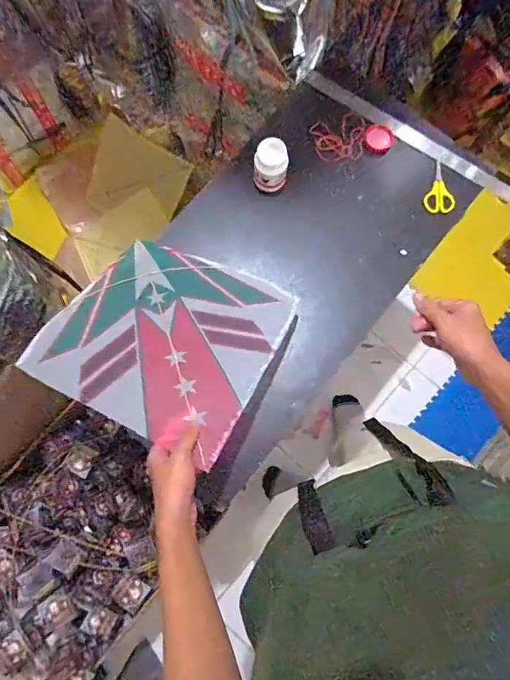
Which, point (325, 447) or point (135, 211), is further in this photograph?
point (135, 211)

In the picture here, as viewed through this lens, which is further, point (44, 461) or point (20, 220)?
point (20, 220)

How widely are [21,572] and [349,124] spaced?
1.12 metres

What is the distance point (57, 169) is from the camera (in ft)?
5.36

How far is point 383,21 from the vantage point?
3.443ft

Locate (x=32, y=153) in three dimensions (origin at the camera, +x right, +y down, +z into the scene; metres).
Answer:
(-0.755, -0.630, 1.547)

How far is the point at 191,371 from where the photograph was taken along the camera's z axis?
657 mm

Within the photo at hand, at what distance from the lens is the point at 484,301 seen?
5.441 ft

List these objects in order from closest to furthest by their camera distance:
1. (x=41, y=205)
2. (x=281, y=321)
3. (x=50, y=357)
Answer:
(x=50, y=357)
(x=281, y=321)
(x=41, y=205)

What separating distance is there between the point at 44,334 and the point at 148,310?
0.525 feet

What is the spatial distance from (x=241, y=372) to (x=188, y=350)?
0.288 ft

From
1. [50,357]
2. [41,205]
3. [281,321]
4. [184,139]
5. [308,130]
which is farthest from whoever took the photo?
[41,205]

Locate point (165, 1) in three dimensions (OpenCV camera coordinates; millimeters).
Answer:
(-193, -725, 992)

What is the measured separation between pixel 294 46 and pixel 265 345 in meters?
0.60

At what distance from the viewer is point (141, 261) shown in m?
0.79

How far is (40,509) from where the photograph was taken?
96.7 cm

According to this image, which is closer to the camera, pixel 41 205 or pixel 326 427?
pixel 326 427

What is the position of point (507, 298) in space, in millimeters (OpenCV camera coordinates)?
(883, -143, 1590)

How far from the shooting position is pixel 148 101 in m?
1.30

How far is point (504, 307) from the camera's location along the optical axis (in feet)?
5.25

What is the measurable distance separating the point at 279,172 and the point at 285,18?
11.28 inches

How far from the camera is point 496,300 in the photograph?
1.62 metres

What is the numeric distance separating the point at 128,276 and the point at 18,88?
1051 millimetres
